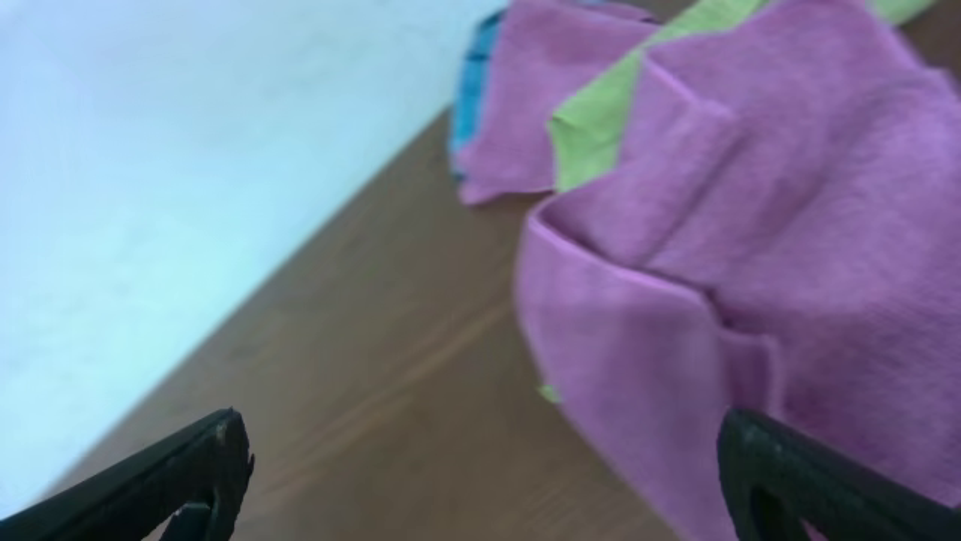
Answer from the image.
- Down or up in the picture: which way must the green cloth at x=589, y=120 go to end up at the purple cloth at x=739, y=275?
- Down
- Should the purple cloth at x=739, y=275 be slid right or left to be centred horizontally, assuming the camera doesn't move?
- Left
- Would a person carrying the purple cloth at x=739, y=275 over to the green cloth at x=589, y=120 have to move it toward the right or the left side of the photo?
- Left
